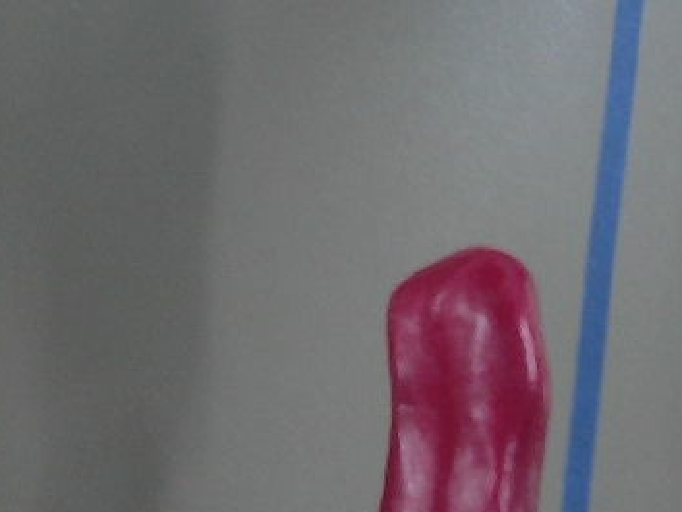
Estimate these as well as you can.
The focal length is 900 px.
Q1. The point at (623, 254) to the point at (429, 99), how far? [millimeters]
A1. 86

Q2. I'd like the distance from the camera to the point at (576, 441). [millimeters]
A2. 297

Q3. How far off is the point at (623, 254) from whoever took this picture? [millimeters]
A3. 306

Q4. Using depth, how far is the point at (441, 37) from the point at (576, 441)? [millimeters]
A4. 142

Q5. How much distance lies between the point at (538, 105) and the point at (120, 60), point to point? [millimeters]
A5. 136

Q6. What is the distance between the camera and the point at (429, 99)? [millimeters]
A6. 294

